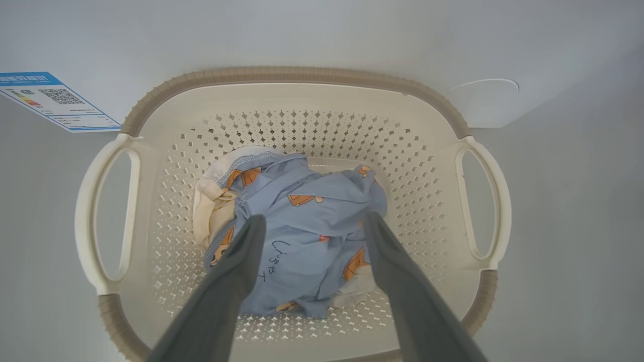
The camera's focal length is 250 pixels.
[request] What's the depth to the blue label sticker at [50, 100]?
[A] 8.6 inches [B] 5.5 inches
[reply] [A] 8.6 inches
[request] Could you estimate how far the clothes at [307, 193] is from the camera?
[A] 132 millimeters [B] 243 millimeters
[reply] [B] 243 millimeters
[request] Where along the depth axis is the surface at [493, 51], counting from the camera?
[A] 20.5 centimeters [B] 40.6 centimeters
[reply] [A] 20.5 centimeters
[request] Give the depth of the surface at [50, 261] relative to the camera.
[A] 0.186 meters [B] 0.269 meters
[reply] [B] 0.269 meters
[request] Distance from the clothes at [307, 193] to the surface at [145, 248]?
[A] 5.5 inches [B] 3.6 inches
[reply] [A] 5.5 inches
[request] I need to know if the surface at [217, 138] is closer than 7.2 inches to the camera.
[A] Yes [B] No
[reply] [B] No
